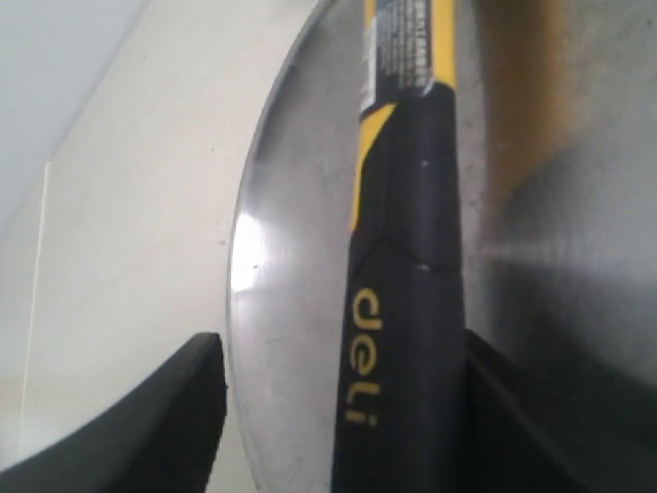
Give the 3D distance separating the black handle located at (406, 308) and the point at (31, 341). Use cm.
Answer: 55.0cm.
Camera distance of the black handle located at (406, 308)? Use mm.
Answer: 93mm.
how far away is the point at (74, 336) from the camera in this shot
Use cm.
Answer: 40.8cm.
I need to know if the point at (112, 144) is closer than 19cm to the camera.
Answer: No.
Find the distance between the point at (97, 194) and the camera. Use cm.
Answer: 41.5cm.
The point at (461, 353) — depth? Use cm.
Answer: 9.5cm.
